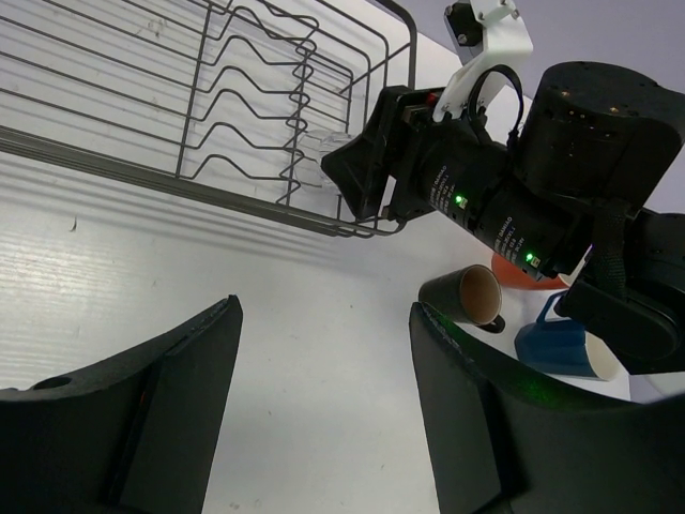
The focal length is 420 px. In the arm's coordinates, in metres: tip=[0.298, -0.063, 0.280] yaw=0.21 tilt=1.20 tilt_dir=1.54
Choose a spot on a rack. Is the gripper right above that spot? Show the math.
Rack: pixel (186, 99)
Where the gripper would land: (176, 340)
Error right in the image ≈ -0.017 m (measured parallel to the ground, though from here the point appears right of the landing spot)
Error up in the image ≈ 0.237 m
Image right, in the arm's axes = (cos(yaw), sin(yaw)) = (cos(0.21), sin(0.21)) = (0.978, 0.208)
Image up, in the arm's axes = (-sin(yaw), cos(yaw)) = (-0.208, 0.978)
Move = error right × image right + error up × image up = -0.017 × (0.978, 0.208) + 0.237 × (-0.208, 0.978) = (-0.066, 0.228) m
Goal = tip + move = (0.298, -0.063) + (-0.066, 0.228) = (0.232, 0.165) m
Distance to move = √((-0.066)² + 0.228²) = 0.237 m
Lined up (within 0.02 m)? 0.237 ≥ 0.02, so no
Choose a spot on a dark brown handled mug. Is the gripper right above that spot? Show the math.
Dark brown handled mug: pixel (472, 289)
Where the gripper would land: (176, 340)
Error right in the image ≈ 0.322 m
Error up in the image ≈ 0.070 m
Image right, in the arm's axes = (cos(yaw), sin(yaw)) = (cos(0.21), sin(0.21)) = (0.978, 0.208)
Image up, in the arm's axes = (-sin(yaw), cos(yaw)) = (-0.208, 0.978)
Move = error right × image right + error up × image up = 0.322 × (0.978, 0.208) + 0.070 × (-0.208, 0.978) = (0.300, 0.135) m
Goal = tip + move = (0.298, -0.063) + (0.300, 0.135) = (0.598, 0.072) m
Distance to move = √(0.300² + 0.135²) = 0.329 m
Lined up (within 0.02 m)? 0.329 ≥ 0.02, so no
